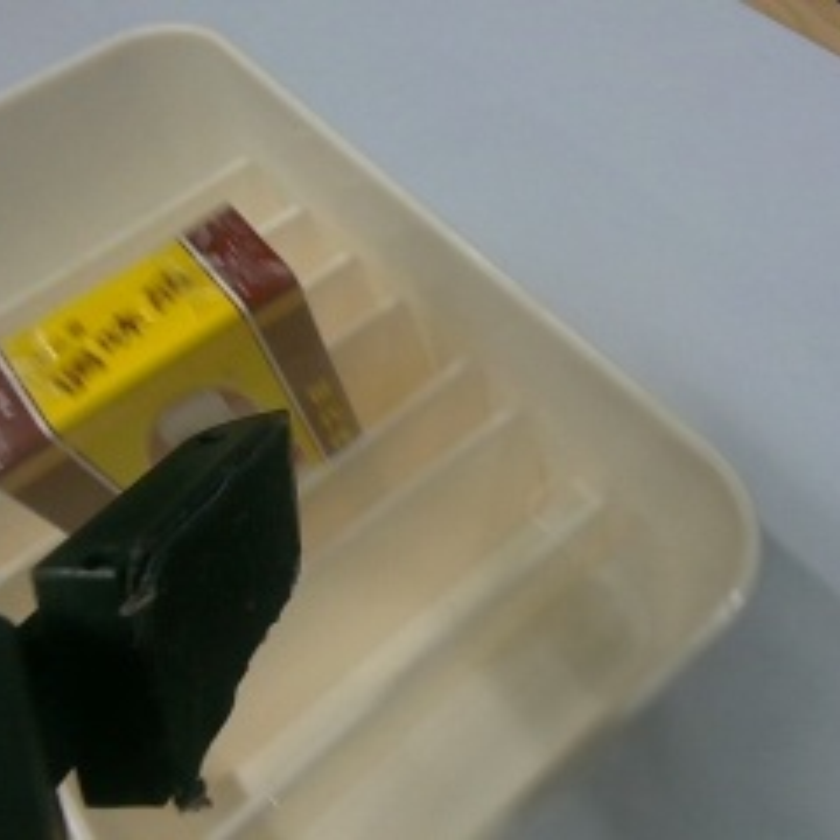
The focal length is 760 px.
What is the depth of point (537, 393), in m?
0.187
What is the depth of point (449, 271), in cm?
18.6
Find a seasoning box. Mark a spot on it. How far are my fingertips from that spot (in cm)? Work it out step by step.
Where the fingertips would meet: at (584, 463), depth ≈ 11.2 cm
Seasoning box: at (183, 351), depth ≈ 12.7 cm
Forward = object depth - fingertip depth = 12.7 - 11.2 = 1.5 cm
Right of the fingertips ≈ -6.6 cm
Down from the fingertips ≈ -1.8 cm
Straight-line distance = √(forward² + right² + down²) = √(1.5² + (-6.6)² + (-1.8)²) = 7.0 cm
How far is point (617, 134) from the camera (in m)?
0.331
